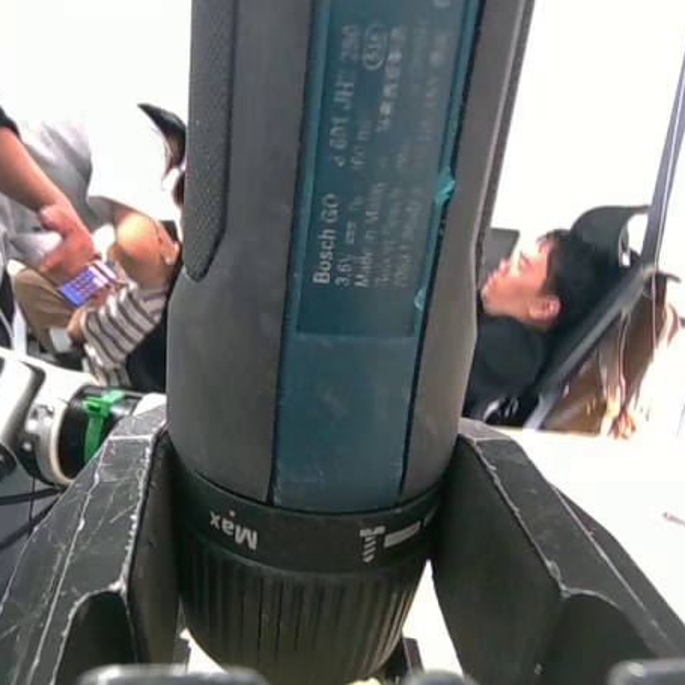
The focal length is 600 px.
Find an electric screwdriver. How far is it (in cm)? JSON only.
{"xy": [319, 353], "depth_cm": 6.2}
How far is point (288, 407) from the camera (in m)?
0.06
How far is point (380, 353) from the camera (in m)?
0.06
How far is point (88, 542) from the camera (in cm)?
6.1
